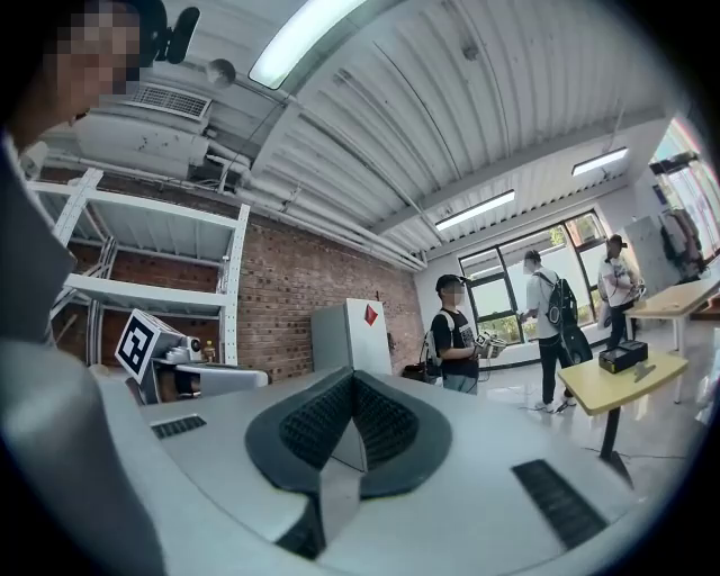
Of point (370, 154) and point (378, 278), which lies nearer to the camera? Format: JSON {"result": "point (370, 154)"}
depth from camera for point (293, 299)
I need it in meters. A rough figure will do. Format: JSON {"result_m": 1.6}
what is distance of point (441, 281) to the camera
I need it in meters. A rough figure will do. Format: JSON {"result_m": 1.2}
Depth estimate for point (511, 326), please. I need it in meters. A rough figure will do. Format: JSON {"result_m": 2.7}
Which has the larger depth value, point (435, 297) or point (233, 266)? Format: JSON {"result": "point (435, 297)"}
Estimate the true distance between point (435, 297) and point (441, 281). I need it in meters. A rough figure will do. Format: JSON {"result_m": 2.7}
Length of the straight line joining point (293, 299) and point (233, 266)? I need it in meters. A rough figure will do. Format: JSON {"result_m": 0.9}
